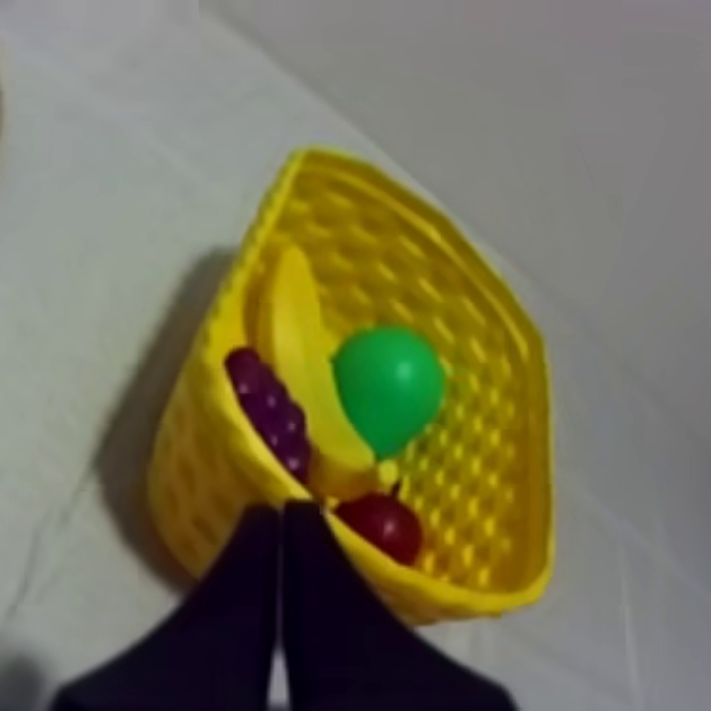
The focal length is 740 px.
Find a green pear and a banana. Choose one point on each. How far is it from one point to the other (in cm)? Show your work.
Green pear: at (388, 384), depth ≈ 38.6 cm
Banana: at (297, 341), depth ≈ 37.4 cm
Difference across the image ≈ 5.3 cm
Depth difference = 38.6 - 37.4 = 1.2 cm
Straight-line distance = sqrt(difference across the image^2 + depth difference^2) = sqrt(5.3^2 + 1.2^2) = 5.4 cm
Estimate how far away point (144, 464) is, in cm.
32.2
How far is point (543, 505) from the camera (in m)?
0.322
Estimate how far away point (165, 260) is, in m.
0.398
